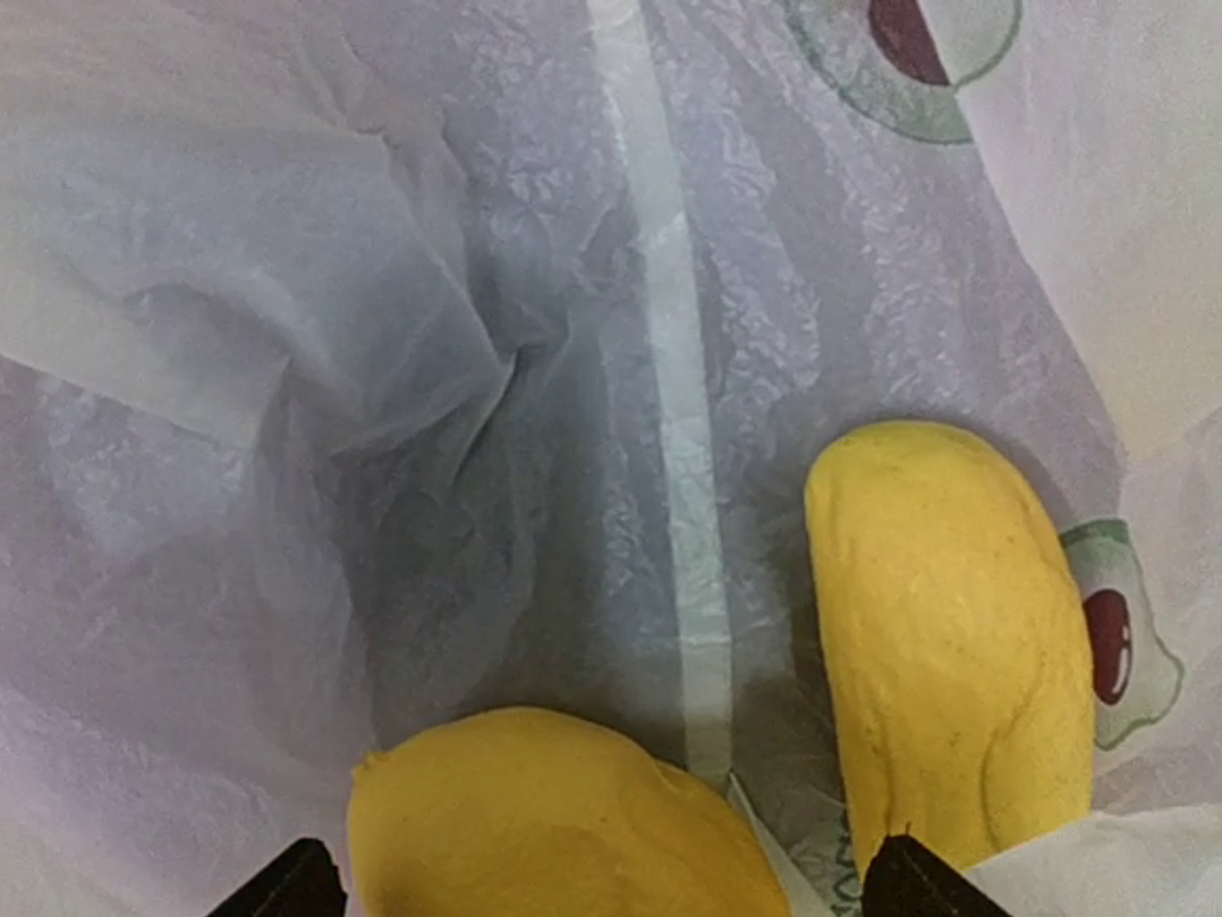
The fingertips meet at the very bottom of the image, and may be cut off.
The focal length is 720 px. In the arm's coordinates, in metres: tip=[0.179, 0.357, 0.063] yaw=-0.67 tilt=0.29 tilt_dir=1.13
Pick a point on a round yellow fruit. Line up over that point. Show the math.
Round yellow fruit: at (550, 875)
Spot straight below the gripper: (605, 876)
Offset right in the image ≈ -0.008 m
Offset up in the image ≈ 0.000 m
Image right, in the arm's axes = (cos(yaw), sin(yaw)) = (cos(-0.67), sin(-0.67)) = (0.784, -0.621)
Image up, in the arm's axes = (-sin(yaw), cos(yaw)) = (0.621, 0.784)
Move = offset right × image right + offset up × image up = -0.008 × (0.784, -0.621) + 0.000 × (0.621, 0.784) = (-0.006, 0.005) m
New position = tip + move = (0.179, 0.357) + (-0.006, 0.005) = (0.173, 0.362) m
Length of the move = √((-0.006)² + 0.005²) = 0.008 m
Lined up before moving (within 0.02 m)? 0.008 < 0.02, so yes
